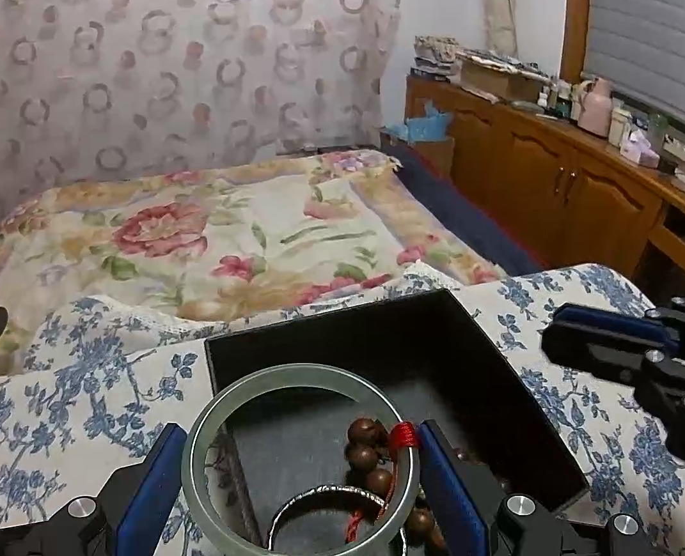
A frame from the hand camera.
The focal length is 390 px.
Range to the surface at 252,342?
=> Roughly 18cm
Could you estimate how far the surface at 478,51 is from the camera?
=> Roughly 159cm
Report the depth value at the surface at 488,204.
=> Roughly 170cm
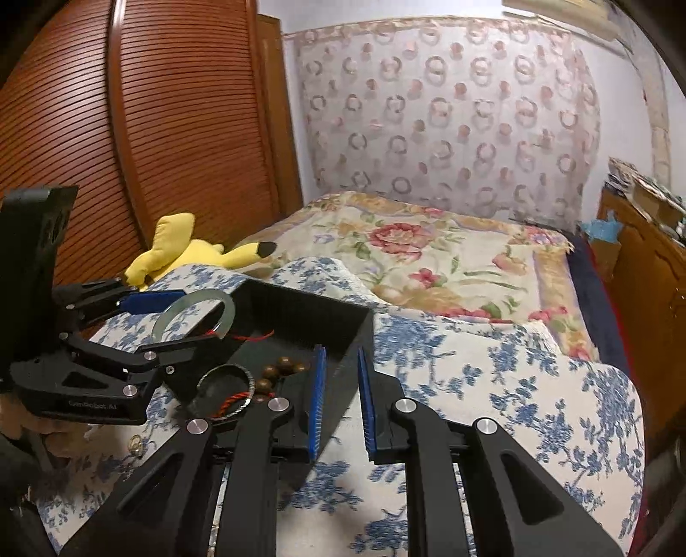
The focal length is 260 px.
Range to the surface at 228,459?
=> Roughly 6cm
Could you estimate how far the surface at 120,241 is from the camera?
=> Roughly 66cm
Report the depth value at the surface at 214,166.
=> Roughly 91cm
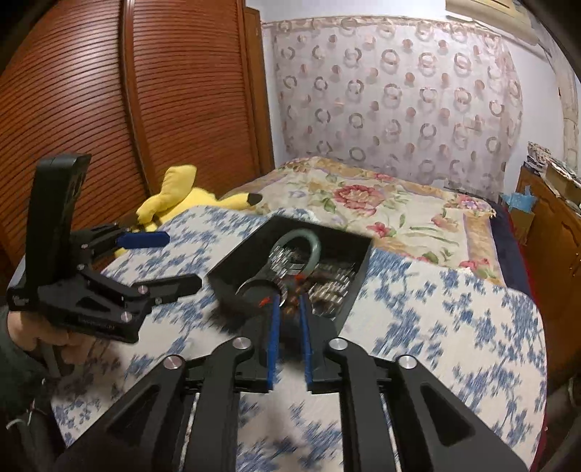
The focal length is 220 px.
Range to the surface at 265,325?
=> Roughly 9cm
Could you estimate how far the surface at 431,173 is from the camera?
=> Roughly 162cm
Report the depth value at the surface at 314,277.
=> Roughly 24cm
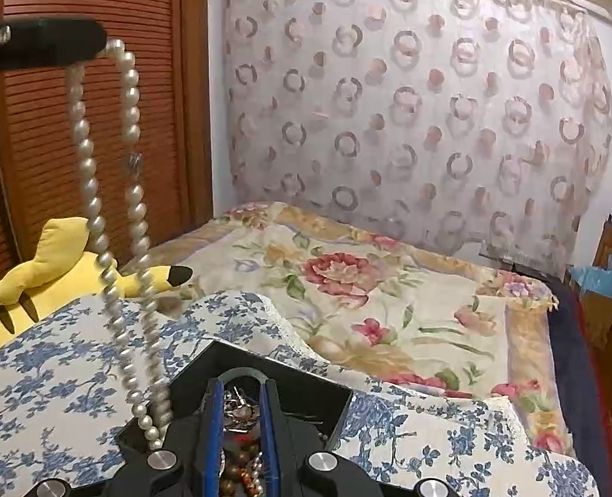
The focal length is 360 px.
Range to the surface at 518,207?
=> Roughly 176cm
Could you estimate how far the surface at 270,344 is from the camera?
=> Roughly 71cm
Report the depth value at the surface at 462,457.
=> Roughly 26cm
